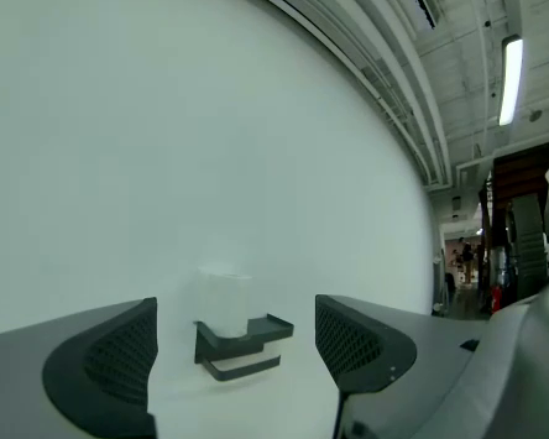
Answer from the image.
Query: I'm trying to figure out if point (173,72) or point (309,314) is closer to the camera. Which?
Result: point (173,72)
Query: Could you tell me how far apart point (309,314) and point (369,168) really are in m? Digits only.
Result: 0.871
Query: Taking 0.2 meters as the threshold, is point (245,42) beyond it from the camera?
Result: yep
